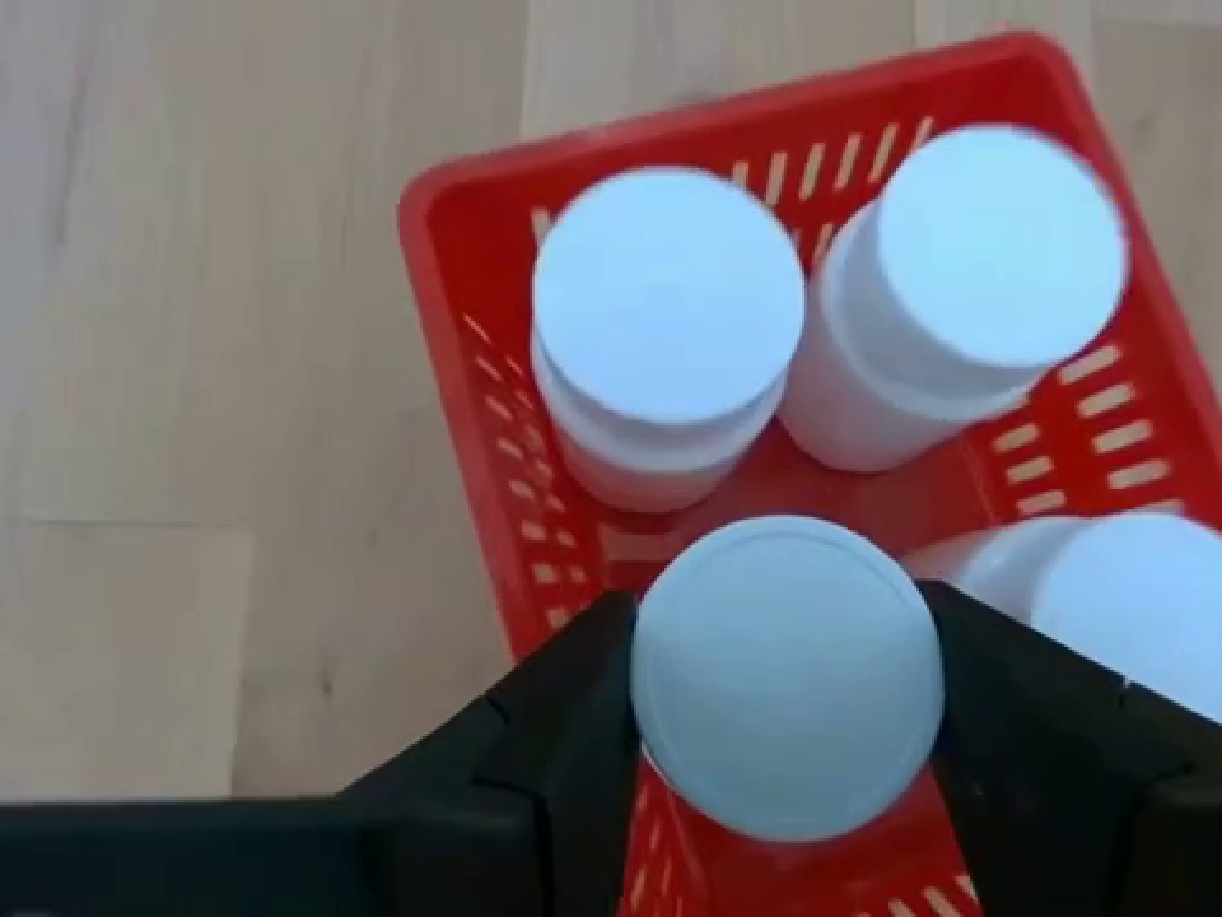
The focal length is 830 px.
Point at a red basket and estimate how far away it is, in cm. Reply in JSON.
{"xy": [1118, 441], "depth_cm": 13.5}
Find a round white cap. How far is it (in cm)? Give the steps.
Location: (790, 676)
Endpoints: (787, 518), (787, 839)
Size in pixels = 839 - 518 = 321 px
Physical size: about 3.2 cm
Distance = focal length * physical size / size in pixels = 830 * 3.2 / 321 = 8.3 cm
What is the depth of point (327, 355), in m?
0.169
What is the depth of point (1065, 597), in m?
0.097
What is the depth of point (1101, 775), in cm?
6.1
